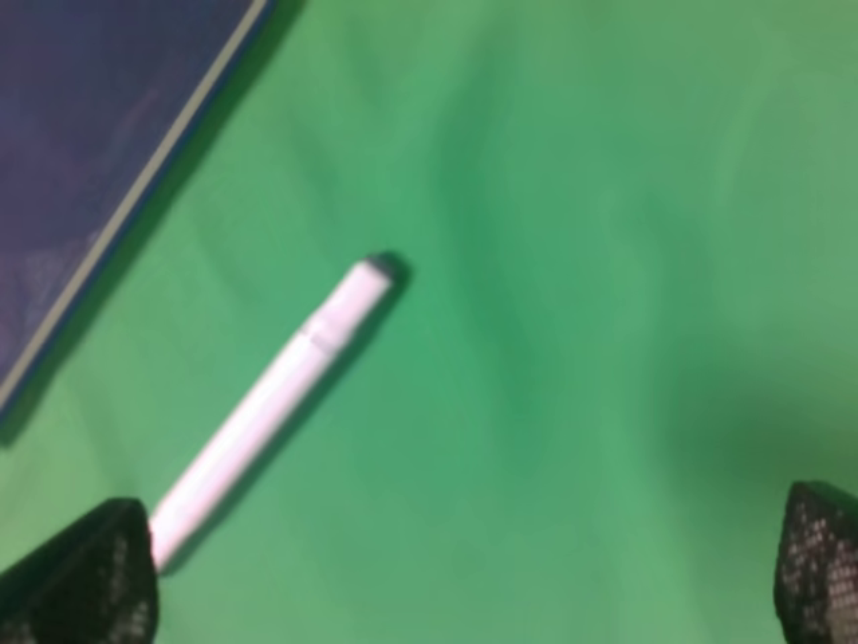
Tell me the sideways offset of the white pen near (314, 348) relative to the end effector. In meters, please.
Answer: Around 0.04 m to the left.
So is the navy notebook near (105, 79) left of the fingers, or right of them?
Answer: The navy notebook near (105, 79)? left.
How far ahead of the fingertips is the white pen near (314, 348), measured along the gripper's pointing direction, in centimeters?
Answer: Approximately 16 cm.
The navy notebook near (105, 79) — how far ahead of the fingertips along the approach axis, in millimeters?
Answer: Close to 194 mm.
